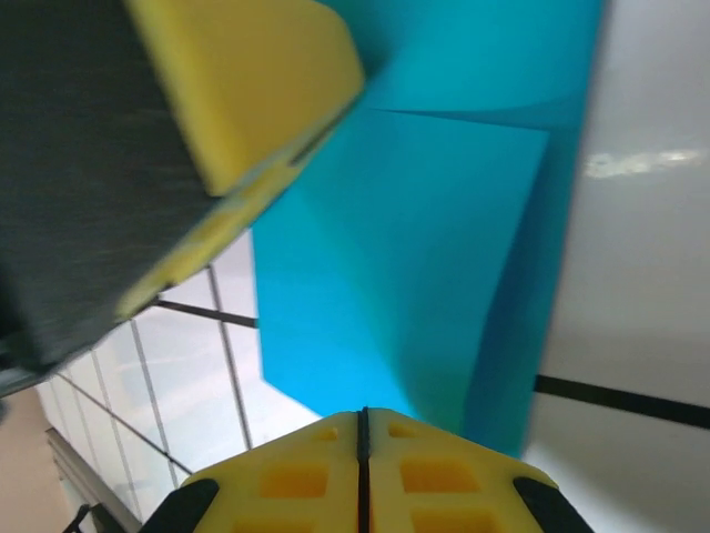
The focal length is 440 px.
From the camera's viewpoint, the farther of the point at (356,376) and the point at (686,171) is the point at (356,376).
From the camera's viewpoint, the farther of the point at (372,353) and the point at (166,250) is the point at (372,353).
The camera depth at the point at (575,42) is 7 cm.
The depth of the point at (662,158) is 6 cm.
From the lens, the point at (663,512) is about 8 cm away.
From the point at (356,376) to the point at (575,42) it is 9 cm.
